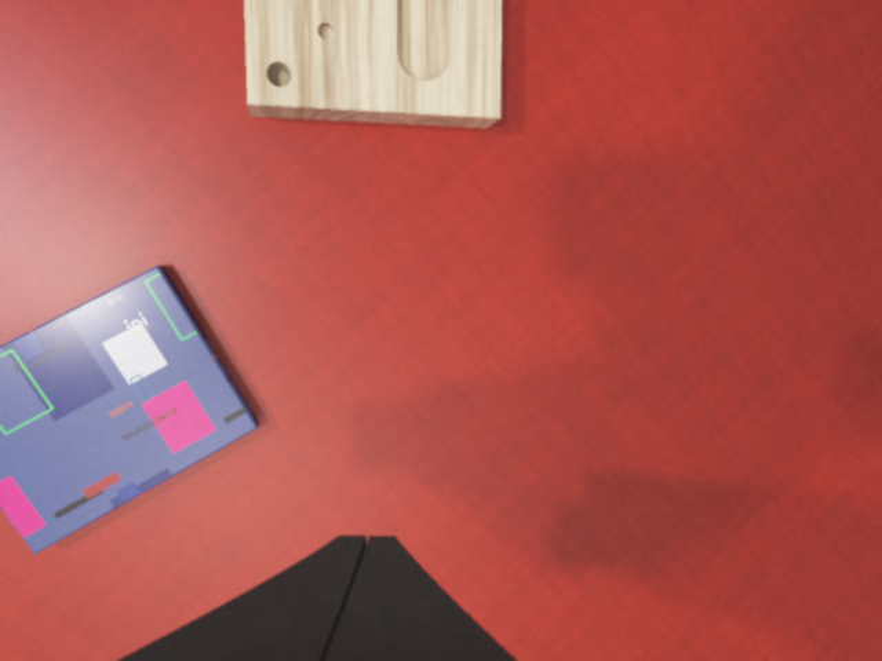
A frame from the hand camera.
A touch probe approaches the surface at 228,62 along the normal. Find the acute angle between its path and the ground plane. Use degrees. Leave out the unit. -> 90
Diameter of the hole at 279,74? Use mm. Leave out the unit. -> 8
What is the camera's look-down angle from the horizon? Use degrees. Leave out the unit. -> 75
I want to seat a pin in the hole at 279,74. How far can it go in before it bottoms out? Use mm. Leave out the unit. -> 10
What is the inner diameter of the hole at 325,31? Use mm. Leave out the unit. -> 5
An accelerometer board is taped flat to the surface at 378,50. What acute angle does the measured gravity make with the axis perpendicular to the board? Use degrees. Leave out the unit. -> 0
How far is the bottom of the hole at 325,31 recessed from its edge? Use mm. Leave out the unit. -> 3
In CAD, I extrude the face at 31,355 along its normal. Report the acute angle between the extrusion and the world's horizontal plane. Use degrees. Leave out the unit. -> 90
